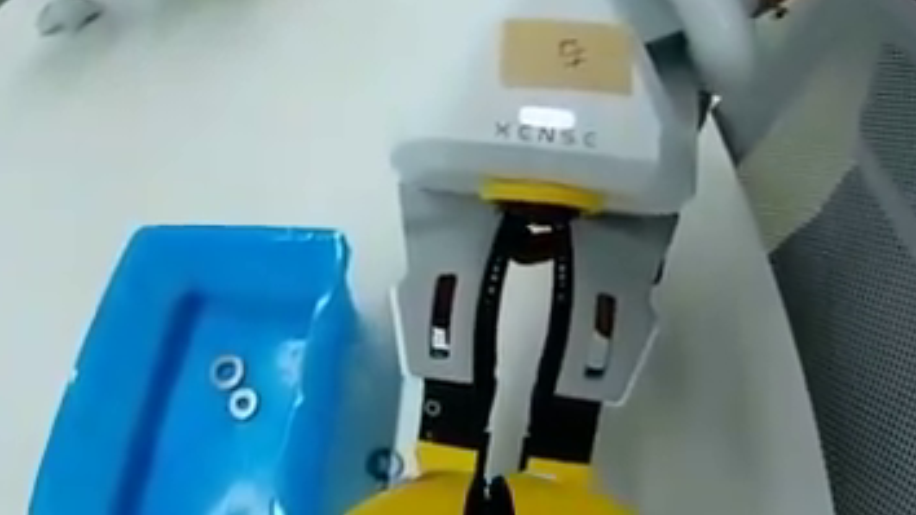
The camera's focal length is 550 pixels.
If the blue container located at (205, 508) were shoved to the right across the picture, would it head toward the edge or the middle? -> the middle
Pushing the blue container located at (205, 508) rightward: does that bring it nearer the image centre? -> yes
